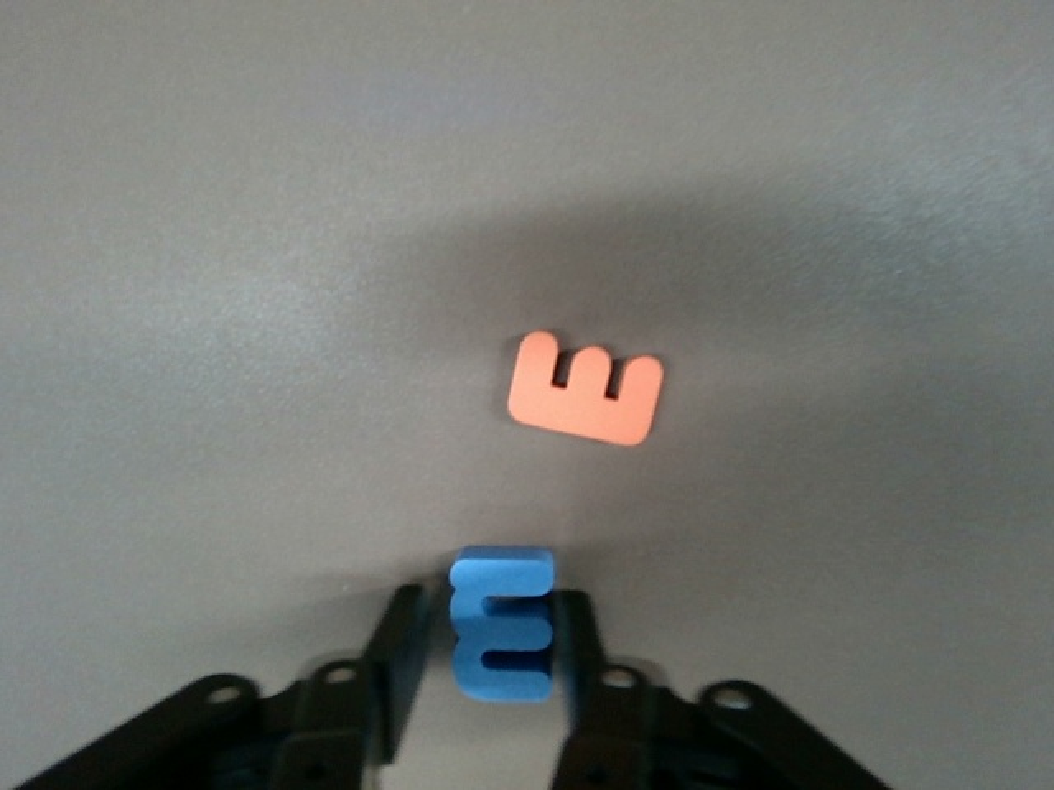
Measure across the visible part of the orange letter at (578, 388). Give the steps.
Actual size: about 3.1 cm
Endpoints: (515, 373), (654, 406)
Size in the image = sqrt((654 - 515)^2 + (406 - 373)^2) = 143 px
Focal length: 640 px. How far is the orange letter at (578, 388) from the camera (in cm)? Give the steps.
Distance from the camera = focal length * actual size / size in the image = 640 * 3.1 / 143 = 13.9 cm
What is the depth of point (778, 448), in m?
0.15
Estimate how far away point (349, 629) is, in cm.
15.8
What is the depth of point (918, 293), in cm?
14.1
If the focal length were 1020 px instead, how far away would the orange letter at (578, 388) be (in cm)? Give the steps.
Distance from the camera = focal length * actual size / size in the image = 1020 * 3.1 / 143 = 22.1 cm
